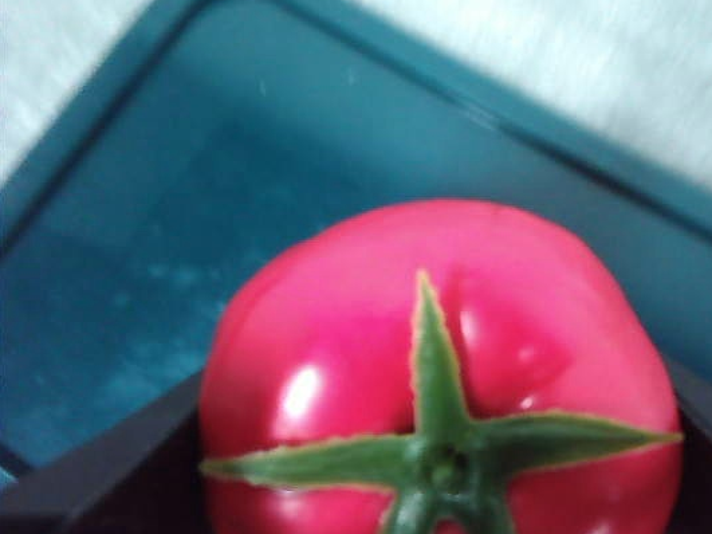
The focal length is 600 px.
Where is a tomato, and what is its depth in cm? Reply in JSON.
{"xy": [490, 396], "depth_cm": 8.5}
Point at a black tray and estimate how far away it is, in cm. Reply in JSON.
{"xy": [258, 113], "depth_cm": 17.2}
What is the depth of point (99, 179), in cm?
16.9
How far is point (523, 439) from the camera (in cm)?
8.2
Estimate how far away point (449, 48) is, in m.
0.177
